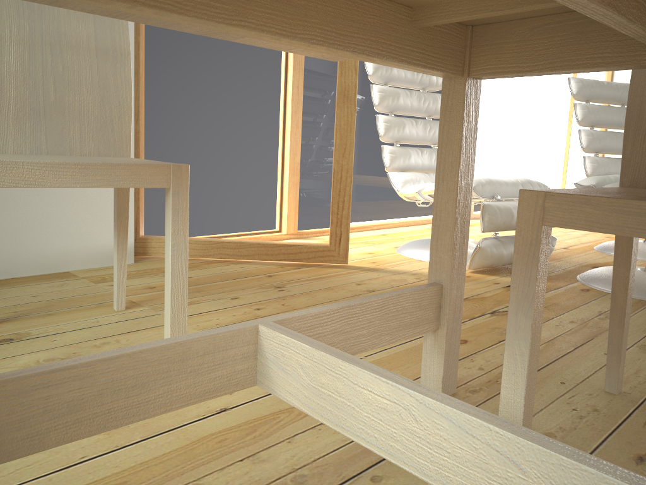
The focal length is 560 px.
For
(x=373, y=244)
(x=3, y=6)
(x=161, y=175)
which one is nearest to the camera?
(x=161, y=175)

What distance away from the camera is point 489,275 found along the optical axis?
231cm

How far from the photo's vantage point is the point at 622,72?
612 cm

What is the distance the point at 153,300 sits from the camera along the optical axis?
67.8 inches

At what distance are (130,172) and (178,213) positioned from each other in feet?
0.43

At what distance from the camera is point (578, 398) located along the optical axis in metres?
1.15

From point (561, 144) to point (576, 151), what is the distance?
0.43 metres

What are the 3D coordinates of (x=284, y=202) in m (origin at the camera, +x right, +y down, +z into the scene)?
(-0.16, -0.10, 2.31)

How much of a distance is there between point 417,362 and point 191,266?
119 cm

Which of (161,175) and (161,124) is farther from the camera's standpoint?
(161,124)

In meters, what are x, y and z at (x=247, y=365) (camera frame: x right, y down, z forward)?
(-0.11, 0.20, 0.79)

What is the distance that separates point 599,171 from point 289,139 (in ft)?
6.15

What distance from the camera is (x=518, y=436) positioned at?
0.51 metres

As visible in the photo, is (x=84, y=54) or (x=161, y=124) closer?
(x=84, y=54)

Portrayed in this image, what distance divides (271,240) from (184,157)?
49cm

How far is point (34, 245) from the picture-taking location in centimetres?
195

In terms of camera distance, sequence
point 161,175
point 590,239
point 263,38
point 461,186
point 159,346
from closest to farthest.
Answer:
point 159,346
point 263,38
point 461,186
point 161,175
point 590,239

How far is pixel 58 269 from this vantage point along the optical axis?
2.02 m

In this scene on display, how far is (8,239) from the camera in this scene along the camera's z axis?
189 cm

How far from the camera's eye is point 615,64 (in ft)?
2.79

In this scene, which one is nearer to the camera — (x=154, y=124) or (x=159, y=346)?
(x=159, y=346)

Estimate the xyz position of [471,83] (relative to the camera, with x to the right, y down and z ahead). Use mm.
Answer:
(278, -265, 1045)

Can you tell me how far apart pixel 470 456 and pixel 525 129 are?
4.75 metres
